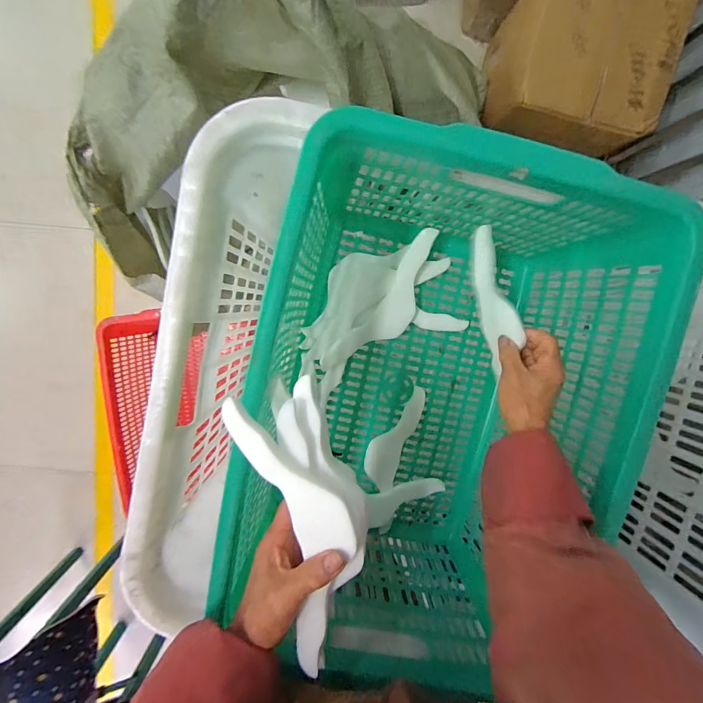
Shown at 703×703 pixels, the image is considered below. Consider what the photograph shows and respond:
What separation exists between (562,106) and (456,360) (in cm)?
64.7

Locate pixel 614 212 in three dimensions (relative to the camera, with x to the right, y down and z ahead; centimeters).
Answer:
(27.7, -14.7, 39.2)

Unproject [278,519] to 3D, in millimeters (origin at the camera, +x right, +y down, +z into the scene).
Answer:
(-72, 163, 352)

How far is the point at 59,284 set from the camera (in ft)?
4.795

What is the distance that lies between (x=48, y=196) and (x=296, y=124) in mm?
1629

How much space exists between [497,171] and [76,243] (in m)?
1.711

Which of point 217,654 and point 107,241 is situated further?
point 107,241

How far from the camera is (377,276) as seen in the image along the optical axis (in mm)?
541

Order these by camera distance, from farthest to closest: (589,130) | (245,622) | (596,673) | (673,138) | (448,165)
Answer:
(673,138), (589,130), (448,165), (245,622), (596,673)

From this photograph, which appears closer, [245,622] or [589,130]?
[245,622]

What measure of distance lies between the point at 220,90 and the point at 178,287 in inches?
15.75

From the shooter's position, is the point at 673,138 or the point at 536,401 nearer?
the point at 536,401

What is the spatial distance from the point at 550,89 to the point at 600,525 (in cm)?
84.9

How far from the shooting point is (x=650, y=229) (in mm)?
391

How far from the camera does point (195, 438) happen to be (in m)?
0.460

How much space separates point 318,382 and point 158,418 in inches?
9.71

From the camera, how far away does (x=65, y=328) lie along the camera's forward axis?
1.562 metres

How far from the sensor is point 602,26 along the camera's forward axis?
2.451 feet

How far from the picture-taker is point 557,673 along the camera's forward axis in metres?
0.259

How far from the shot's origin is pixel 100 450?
111.9cm

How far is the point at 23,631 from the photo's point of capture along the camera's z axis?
0.983m

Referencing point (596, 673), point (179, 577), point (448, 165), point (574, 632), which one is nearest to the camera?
point (596, 673)

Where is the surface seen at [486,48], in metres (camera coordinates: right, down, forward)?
(0.378, -0.854, 1.028)
